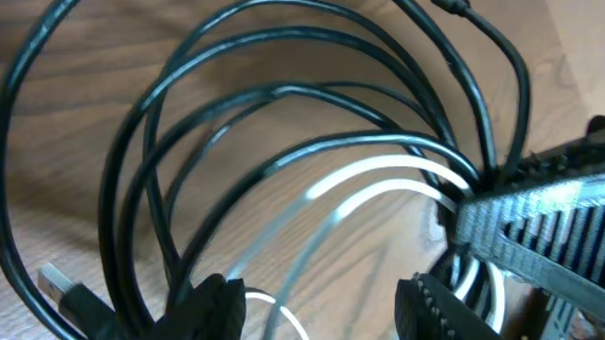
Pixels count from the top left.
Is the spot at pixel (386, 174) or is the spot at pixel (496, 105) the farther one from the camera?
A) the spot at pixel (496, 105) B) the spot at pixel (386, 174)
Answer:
A
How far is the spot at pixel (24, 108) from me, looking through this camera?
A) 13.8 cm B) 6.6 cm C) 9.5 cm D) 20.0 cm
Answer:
D
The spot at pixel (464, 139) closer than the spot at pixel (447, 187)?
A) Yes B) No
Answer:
B
